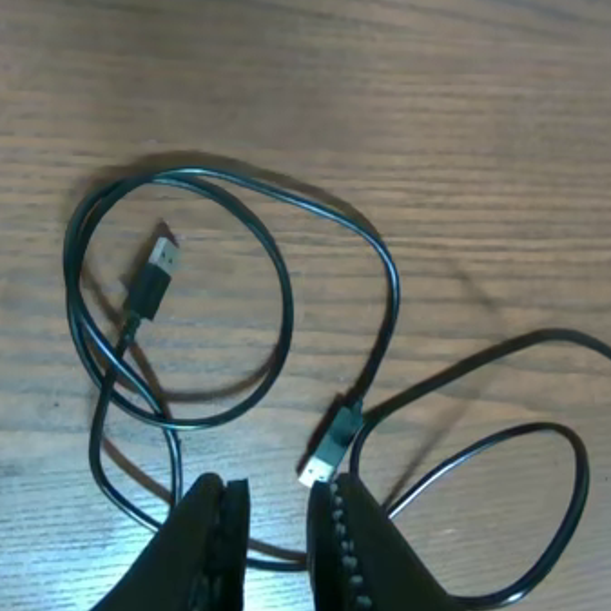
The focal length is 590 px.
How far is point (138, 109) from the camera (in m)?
0.25
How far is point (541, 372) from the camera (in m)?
0.30
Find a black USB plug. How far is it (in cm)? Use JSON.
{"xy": [153, 278], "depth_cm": 24.4}
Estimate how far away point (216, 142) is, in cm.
25.7
